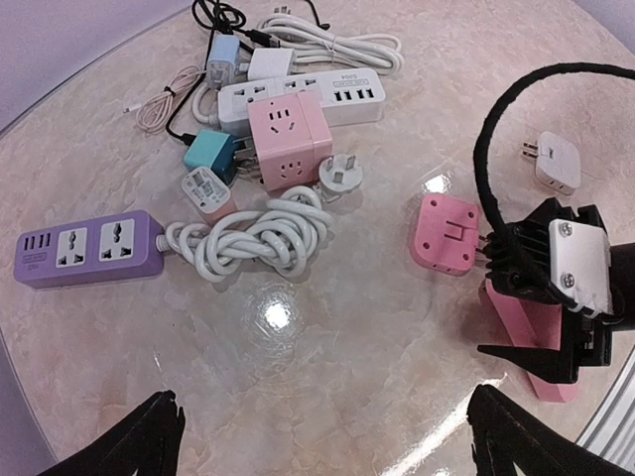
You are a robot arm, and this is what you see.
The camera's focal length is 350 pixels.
**To grab the purple power strip from the side while staying clear of the pink plug, approach from its right or left side, camera's view?**
left

**In which direction, leftward or rightward from the camera, would a sideways sweep of the purple power strip bring it into contact with the pink plug?**
rightward

